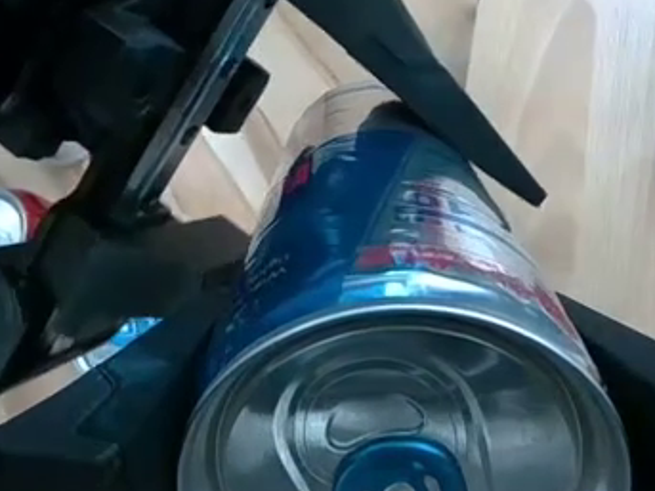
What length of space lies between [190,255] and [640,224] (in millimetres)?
259

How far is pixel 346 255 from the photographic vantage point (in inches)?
3.07

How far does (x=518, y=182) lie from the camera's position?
5.56 inches

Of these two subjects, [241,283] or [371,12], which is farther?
[371,12]

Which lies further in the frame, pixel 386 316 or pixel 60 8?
pixel 60 8

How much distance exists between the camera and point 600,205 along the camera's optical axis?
1.108 ft

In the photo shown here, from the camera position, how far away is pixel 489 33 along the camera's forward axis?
0.38 meters

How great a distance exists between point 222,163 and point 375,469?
391 millimetres

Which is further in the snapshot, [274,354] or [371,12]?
[371,12]

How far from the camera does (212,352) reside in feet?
0.25

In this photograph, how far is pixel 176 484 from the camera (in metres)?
0.07

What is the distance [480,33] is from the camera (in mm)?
382

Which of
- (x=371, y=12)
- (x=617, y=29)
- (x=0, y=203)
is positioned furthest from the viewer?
(x=617, y=29)

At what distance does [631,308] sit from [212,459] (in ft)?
0.98

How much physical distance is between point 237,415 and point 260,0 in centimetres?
10.9

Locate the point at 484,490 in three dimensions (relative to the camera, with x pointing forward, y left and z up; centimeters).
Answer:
(7.4, -1.8, -2.9)

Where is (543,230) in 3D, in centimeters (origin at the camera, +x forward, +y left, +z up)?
(34.1, -11.8, 0.9)

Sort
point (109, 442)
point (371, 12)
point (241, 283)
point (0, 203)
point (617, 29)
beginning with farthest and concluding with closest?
point (617, 29) → point (0, 203) → point (371, 12) → point (241, 283) → point (109, 442)

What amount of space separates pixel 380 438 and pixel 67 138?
115 millimetres

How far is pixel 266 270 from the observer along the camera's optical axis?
3.28 inches

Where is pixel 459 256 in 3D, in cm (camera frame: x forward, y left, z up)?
(7.7, -1.6, -0.1)

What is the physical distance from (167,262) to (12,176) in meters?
0.38

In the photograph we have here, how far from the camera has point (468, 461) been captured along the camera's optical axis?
73 mm
